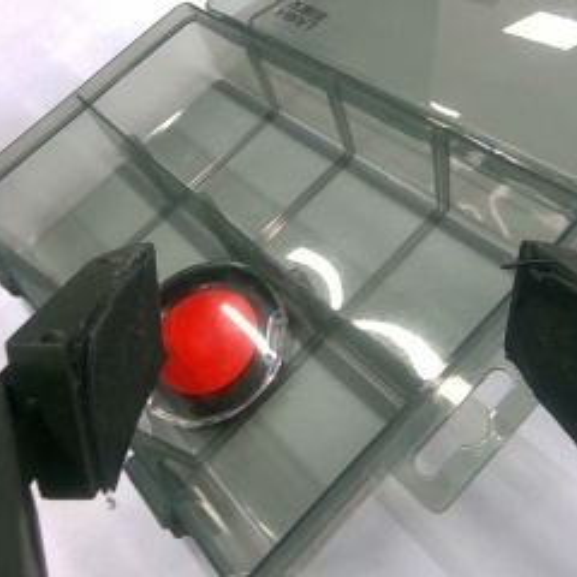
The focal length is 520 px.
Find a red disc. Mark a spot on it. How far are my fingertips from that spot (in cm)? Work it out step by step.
Where the fingertips would meet: pixel (338, 318), depth ≈ 11.2 cm
Red disc: pixel (210, 320), depth ≈ 18.7 cm
Ahead = object depth - fingertip depth = 18.7 - 11.2 = 7.5 cm
Right of the fingertips ≈ -4.0 cm
Down from the fingertips ≈ 0.5 cm
Total distance = √(ahead² + right² + down²) = √(7.5² + (-4.0)² + 0.5²) = 8.5 cm
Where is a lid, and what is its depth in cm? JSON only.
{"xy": [573, 80], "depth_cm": 20.6}
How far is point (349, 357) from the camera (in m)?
0.176
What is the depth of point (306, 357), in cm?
18.0
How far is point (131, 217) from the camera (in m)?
0.236
